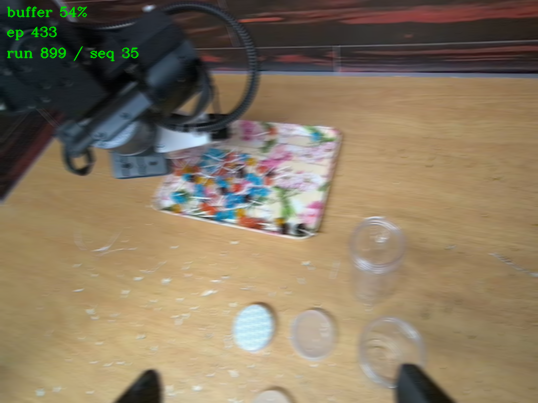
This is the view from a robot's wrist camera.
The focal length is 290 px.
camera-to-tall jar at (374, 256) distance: 29.2 centimetres
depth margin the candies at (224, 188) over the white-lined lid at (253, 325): 13.6 centimetres
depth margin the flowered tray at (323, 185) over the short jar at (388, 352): 13.7 centimetres
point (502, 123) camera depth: 45.9 centimetres
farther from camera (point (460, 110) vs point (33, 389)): point (460, 110)
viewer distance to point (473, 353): 31.5 centimetres
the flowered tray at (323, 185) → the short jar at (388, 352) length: 24.1 centimetres
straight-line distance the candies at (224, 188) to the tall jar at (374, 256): 29.6 centimetres
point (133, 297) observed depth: 44.7 centimetres
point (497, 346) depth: 31.3 centimetres
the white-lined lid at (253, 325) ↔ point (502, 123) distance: 47.6 centimetres
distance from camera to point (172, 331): 40.7 centimetres
